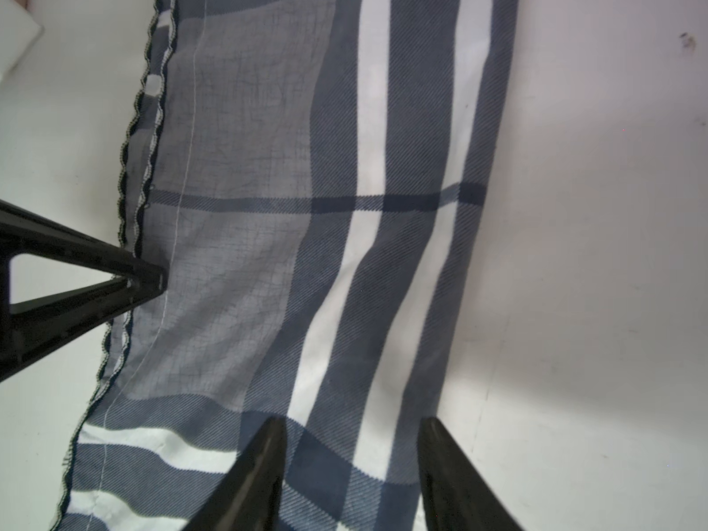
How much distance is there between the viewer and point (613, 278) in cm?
12.0

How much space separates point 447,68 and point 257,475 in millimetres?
160

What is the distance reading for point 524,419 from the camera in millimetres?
126

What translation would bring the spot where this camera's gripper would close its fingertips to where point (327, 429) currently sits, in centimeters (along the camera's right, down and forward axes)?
(-0.9, 1.6, 3.4)

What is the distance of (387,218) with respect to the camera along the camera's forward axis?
0.461ft

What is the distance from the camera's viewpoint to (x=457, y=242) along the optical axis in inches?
4.98

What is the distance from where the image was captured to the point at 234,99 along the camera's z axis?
164mm

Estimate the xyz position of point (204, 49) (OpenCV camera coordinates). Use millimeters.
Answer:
(-88, -118, 171)

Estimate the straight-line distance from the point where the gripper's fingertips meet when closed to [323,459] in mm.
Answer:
43

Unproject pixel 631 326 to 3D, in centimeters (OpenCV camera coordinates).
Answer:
(10.6, 2.2, 11.8)

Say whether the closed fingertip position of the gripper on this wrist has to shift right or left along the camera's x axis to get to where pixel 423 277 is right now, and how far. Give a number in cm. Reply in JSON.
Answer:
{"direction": "right", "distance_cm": 3.3}

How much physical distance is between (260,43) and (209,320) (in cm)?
14.5

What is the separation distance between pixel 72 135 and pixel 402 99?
23.0 cm

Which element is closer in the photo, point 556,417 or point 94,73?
point 556,417

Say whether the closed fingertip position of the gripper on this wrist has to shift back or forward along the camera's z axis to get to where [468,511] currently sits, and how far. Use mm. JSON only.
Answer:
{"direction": "back", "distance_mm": 36}

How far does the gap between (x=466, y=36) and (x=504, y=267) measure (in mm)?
96

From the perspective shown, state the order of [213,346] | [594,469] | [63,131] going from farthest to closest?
1. [63,131]
2. [213,346]
3. [594,469]

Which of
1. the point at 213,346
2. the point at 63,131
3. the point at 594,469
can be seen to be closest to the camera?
the point at 594,469

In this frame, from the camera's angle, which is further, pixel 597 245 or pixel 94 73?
pixel 94 73

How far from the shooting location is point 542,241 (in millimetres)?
126

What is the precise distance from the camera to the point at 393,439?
123 millimetres

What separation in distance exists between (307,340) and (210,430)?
7.6cm

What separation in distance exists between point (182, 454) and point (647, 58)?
27.6 cm

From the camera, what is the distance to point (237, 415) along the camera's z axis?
0.505ft

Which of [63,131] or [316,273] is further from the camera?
[63,131]

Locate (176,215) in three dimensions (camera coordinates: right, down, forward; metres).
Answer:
(-0.105, -0.028, 0.172)

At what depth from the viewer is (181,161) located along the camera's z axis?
17.2cm
